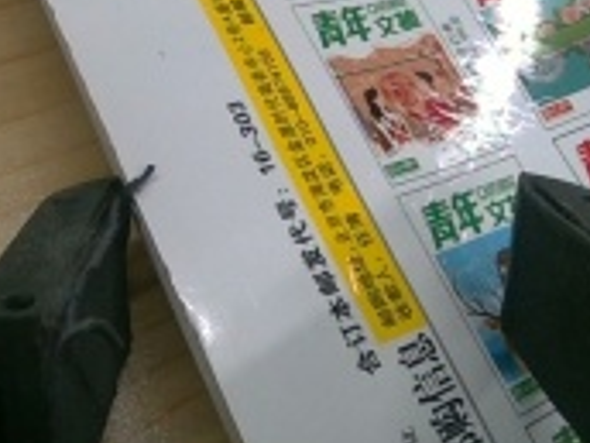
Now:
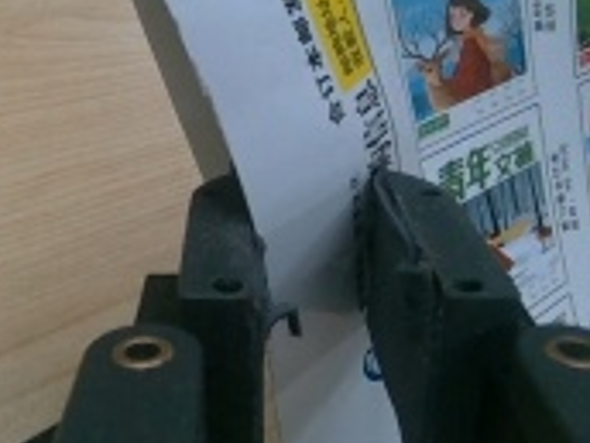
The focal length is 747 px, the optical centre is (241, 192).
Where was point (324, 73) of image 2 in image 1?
moved
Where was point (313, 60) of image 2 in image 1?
moved
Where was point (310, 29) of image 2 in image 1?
moved
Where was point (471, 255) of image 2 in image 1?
on the gripper
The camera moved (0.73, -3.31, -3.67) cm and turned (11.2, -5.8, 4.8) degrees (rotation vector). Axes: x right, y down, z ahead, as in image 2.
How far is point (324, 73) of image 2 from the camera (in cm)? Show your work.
Match in image 1: it moved, so can't triangulate
Estimated depth ≈ 9.1 cm
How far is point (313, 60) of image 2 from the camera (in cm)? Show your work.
Match in image 1: it moved, so can't triangulate
Estimated depth ≈ 9.0 cm
